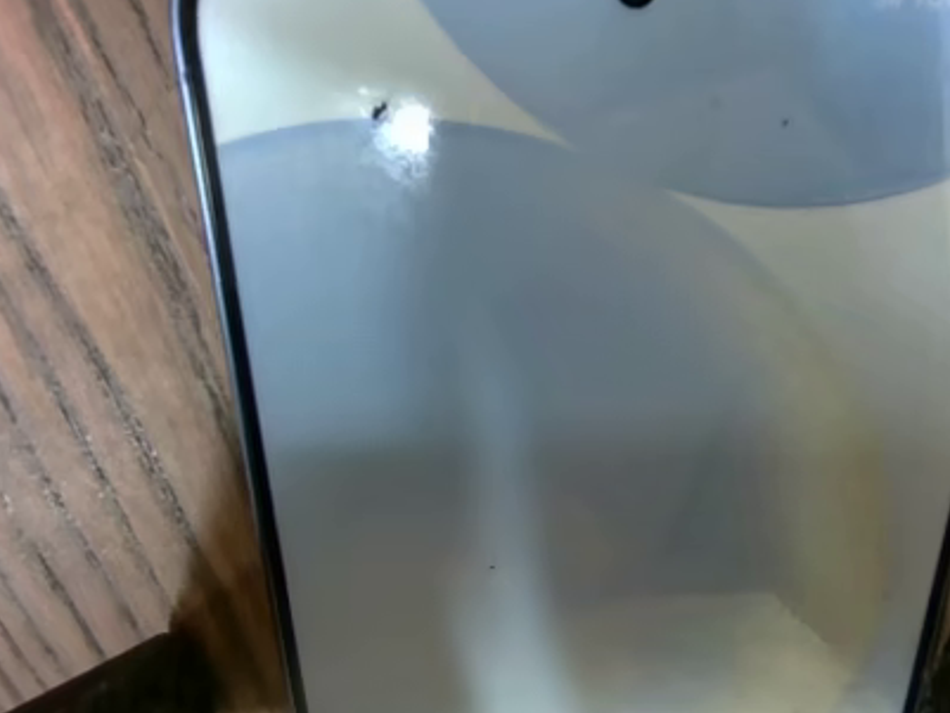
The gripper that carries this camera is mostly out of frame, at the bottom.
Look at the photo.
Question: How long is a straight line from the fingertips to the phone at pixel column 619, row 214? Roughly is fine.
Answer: About 2 inches straight-line.

